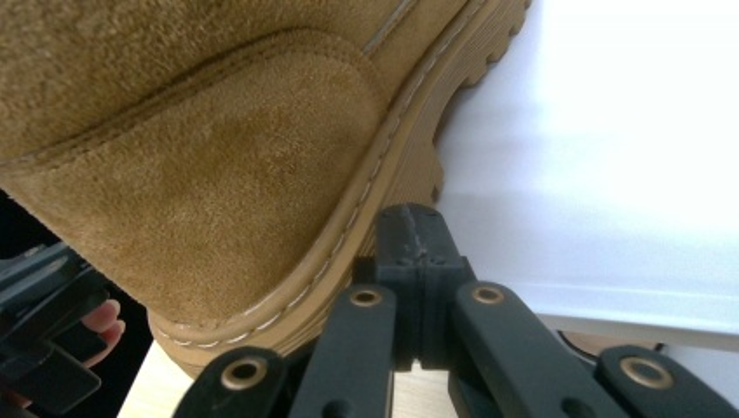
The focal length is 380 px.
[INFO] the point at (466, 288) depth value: 0.073m
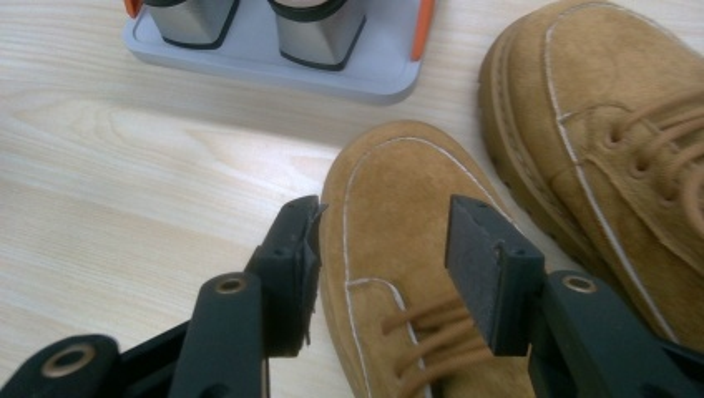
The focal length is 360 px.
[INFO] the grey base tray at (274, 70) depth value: 0.263m
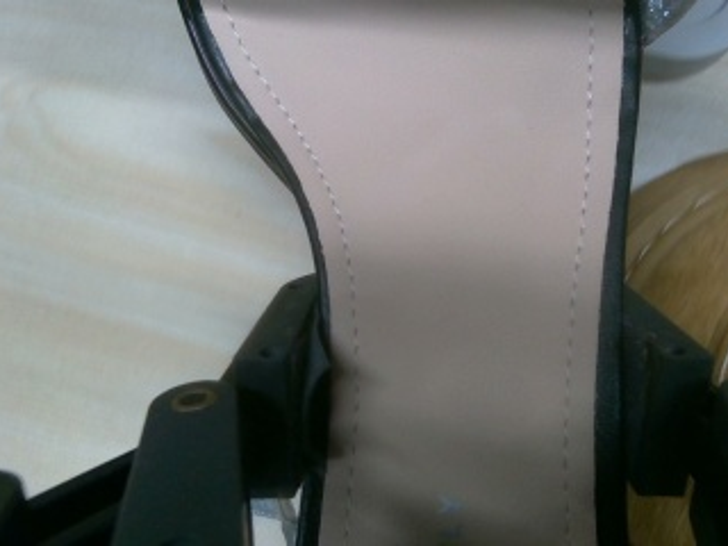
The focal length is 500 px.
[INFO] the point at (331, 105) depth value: 0.075m
